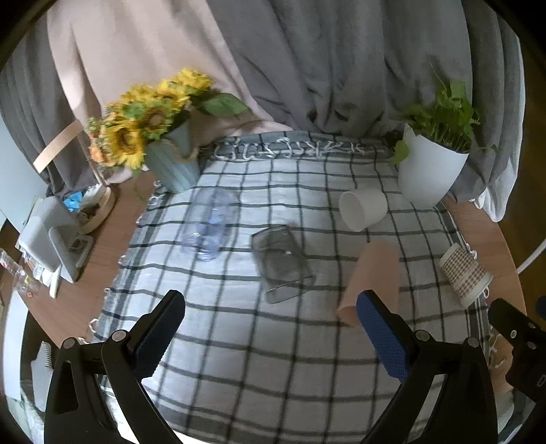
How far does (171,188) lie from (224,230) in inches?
7.98

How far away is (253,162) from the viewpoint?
1.642 ft

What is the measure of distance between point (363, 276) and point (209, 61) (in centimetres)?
50.1

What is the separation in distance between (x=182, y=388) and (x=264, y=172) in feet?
1.477

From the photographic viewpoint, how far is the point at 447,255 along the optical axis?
0.791ft

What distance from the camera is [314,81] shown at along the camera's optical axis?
35.9 centimetres

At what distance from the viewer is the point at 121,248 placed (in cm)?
39.4

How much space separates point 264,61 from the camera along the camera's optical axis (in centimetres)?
32.3

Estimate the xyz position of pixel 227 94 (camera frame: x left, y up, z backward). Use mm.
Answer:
(94, 302, -385)

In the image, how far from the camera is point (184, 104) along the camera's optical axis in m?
0.300

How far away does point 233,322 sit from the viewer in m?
0.275

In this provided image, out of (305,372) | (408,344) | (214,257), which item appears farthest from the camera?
(214,257)

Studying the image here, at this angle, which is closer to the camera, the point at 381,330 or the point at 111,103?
the point at 381,330

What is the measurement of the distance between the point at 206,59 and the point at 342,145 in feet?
1.247

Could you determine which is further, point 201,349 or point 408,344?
point 201,349

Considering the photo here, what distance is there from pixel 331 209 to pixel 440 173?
0.226 meters

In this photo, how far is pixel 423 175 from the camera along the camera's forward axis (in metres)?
0.299

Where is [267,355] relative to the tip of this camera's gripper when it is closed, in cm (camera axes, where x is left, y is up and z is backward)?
(0.4, -12.8, -11.1)

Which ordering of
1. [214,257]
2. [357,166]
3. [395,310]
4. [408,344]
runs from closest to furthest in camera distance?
[408,344]
[395,310]
[214,257]
[357,166]

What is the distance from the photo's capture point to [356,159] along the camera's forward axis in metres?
0.457

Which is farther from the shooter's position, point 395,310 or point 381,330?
point 395,310

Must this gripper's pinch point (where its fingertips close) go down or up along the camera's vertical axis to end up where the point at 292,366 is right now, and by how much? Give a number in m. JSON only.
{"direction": "down", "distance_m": 0.137}

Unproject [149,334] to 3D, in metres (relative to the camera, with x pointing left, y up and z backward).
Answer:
(0.049, -0.042, -0.068)

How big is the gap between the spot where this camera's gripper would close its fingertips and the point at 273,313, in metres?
0.167

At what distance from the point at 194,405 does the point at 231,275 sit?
213mm

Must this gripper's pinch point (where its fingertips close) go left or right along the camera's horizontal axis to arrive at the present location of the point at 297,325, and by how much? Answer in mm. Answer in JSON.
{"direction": "right", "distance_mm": 37}

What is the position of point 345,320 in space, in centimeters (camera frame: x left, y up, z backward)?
(-9.9, -11.7, -24.8)
